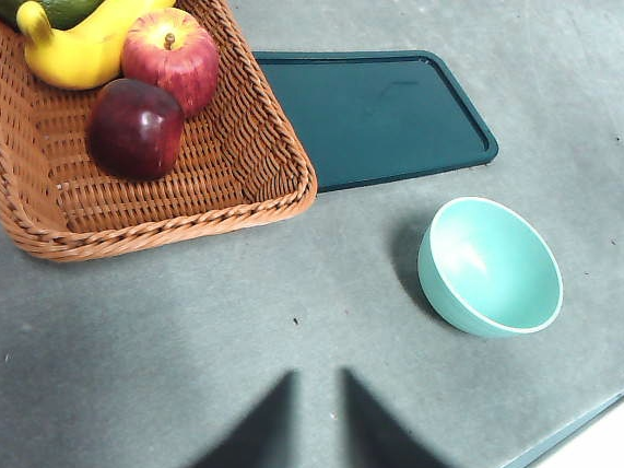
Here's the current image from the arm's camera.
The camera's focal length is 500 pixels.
Please say which is closer to the gripper's fingertips: the plum or the apple.
the plum

Name the object, the basket seen at [268, 186] or the banana, that is closer to the gripper's fingertips.
the basket

